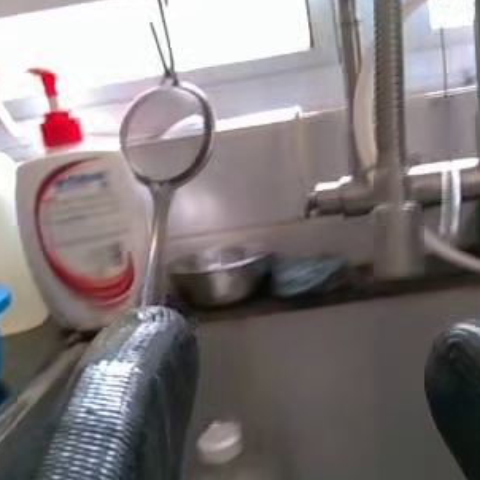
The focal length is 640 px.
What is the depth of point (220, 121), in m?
0.530
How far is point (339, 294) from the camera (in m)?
0.469
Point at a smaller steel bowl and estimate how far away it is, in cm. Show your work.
Pixel: (216, 277)
Edges: (172, 276), (266, 276)
Size in pixels = 266 - 172 = 94 px
Physical size ≈ 7.1 cm
Depth = focal length × physical size / size in pixels = 640 × 7.1 / 94 = 48.3 cm
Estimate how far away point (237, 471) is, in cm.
43.9
